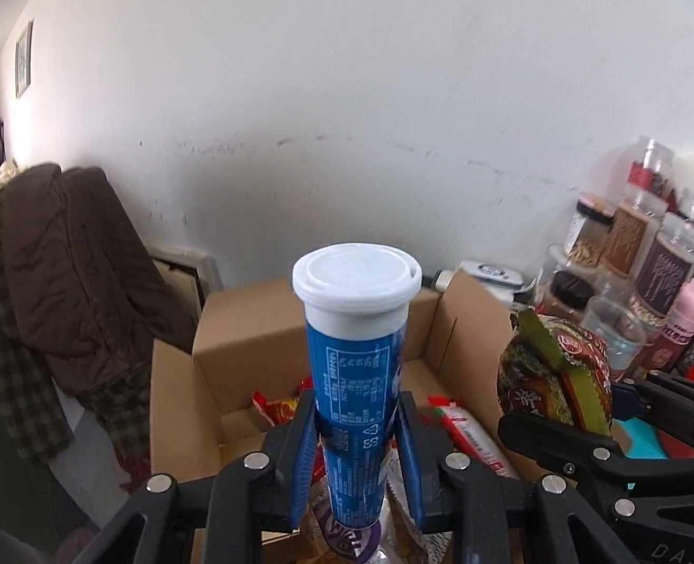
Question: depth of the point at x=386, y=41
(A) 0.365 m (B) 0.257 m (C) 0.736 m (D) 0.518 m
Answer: A

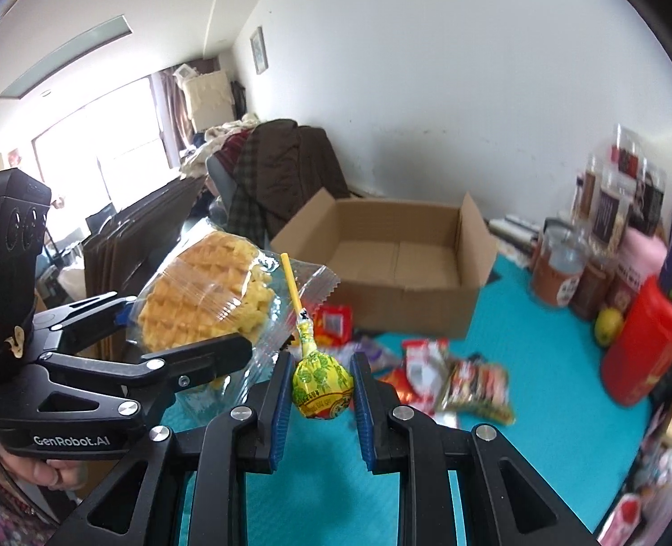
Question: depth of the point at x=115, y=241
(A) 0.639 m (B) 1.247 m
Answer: A

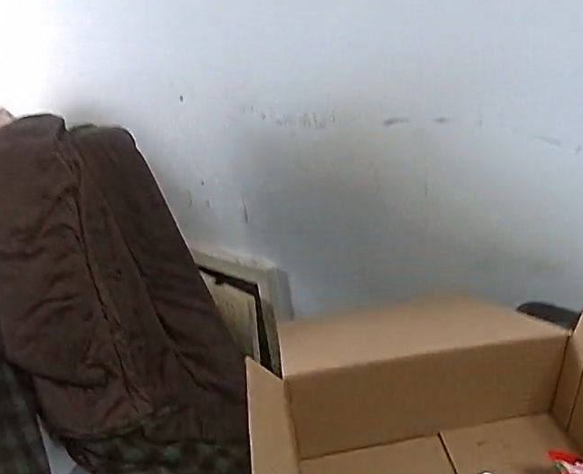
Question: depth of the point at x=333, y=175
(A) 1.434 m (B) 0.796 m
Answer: B

